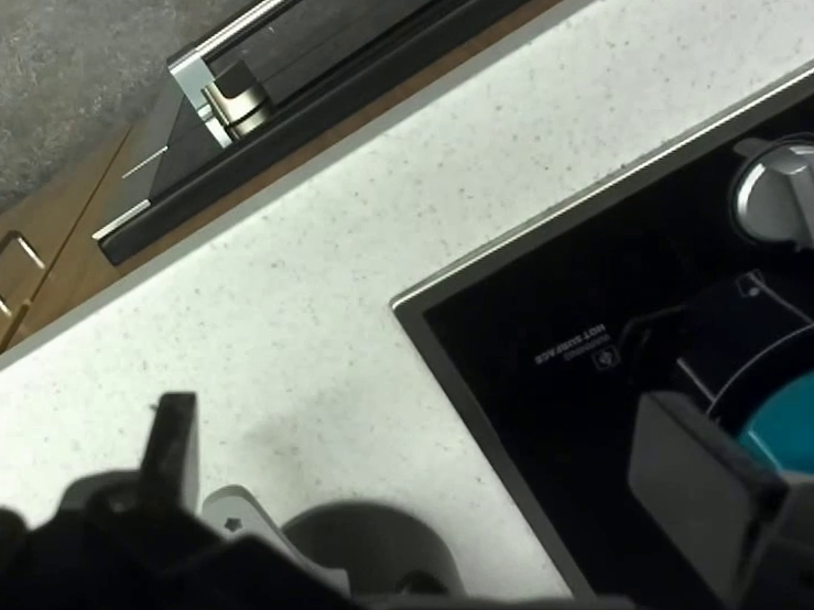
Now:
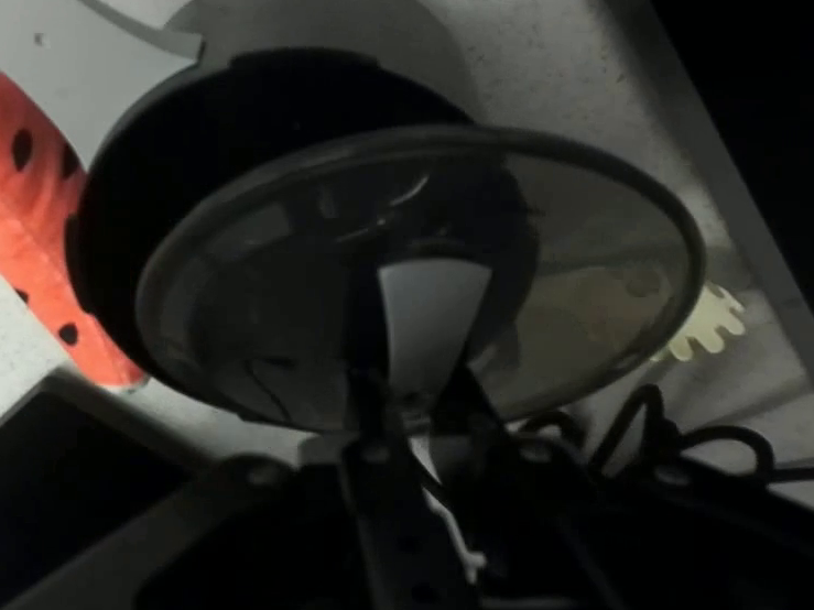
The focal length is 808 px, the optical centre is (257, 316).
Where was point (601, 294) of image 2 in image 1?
out of view
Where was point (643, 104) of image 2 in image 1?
[555, 575]
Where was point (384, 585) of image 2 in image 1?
on the gripper
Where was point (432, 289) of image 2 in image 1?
out of view
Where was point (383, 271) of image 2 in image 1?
out of view
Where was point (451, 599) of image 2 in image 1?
on the gripper
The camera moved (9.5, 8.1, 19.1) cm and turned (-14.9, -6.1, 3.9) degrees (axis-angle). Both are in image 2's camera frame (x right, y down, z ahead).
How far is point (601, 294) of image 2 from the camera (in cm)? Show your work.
Same point in image 1: out of view, so can't triangulate
Depth ~ 15.8 cm
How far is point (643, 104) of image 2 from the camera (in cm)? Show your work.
Same point in image 1: (555, 575)
Lens distortion: small
With the camera's turn undone = (555, 575) rotated by (14.9, 6.1, -3.9) degrees = (651, 340)
Disparity in y = 340 - 104 = 236 px
Pixels from centre = 340 - 316 = 24 px
Depth = (focal length * move down - pixels from centre * move ahead) / disparity = (808 * 8.1 - 24 * 19.1) / 236 = (6544.8 - 458.4) / 236 = 6086.4 / 236 = 25.8 cm
